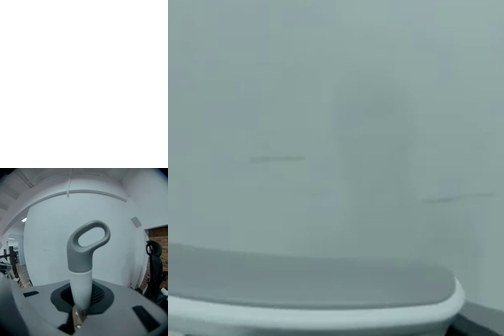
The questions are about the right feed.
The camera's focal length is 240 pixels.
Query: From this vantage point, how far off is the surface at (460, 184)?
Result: Around 694 mm.
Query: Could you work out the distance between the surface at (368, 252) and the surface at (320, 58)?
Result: That's roughly 558 mm.
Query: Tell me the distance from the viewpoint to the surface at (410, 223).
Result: Approximately 679 mm.
